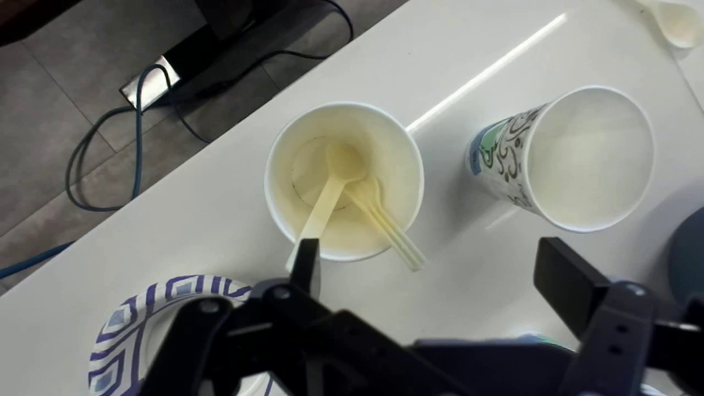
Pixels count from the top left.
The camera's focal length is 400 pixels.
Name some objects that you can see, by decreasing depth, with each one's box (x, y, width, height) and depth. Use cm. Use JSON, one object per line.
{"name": "blue cable", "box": [0, 241, 74, 38], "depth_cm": 105.1}
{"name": "blue cable", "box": [64, 106, 70, 106], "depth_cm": 105.1}
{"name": "white paper cup", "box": [265, 102, 159, 159], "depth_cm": 31.8}
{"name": "white plastic spoon", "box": [286, 142, 81, 130], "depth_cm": 31.7}
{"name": "patterned paper plate", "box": [88, 274, 180, 122], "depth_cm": 30.1}
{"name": "white paper cup", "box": [465, 86, 190, 147], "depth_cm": 29.5}
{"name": "white plastic spoon", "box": [344, 177, 83, 95], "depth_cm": 28.4}

